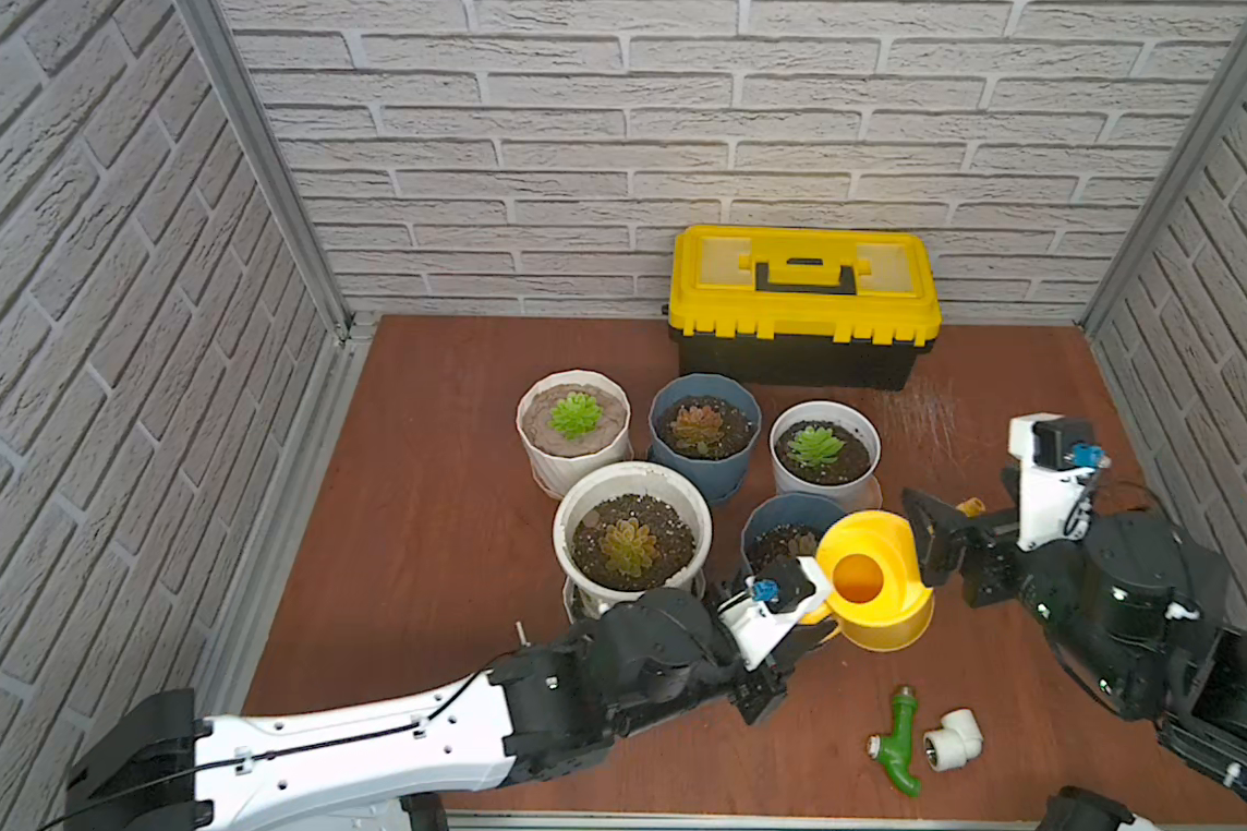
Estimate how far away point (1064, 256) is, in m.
1.173
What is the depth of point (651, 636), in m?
0.516
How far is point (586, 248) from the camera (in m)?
1.162
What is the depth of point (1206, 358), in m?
1.007
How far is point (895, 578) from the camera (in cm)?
62.7
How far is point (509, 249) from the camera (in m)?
1.169
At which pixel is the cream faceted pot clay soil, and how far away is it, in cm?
(571, 422), 95.2 cm
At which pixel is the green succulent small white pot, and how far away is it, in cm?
(813, 446), 95.1 cm
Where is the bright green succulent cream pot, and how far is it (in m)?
(577, 414), 0.953 m
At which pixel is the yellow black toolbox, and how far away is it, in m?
(793, 306), 1.019 m
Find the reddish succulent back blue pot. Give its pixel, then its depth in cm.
(697, 426), 96.6 cm
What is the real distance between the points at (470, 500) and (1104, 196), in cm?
95.5
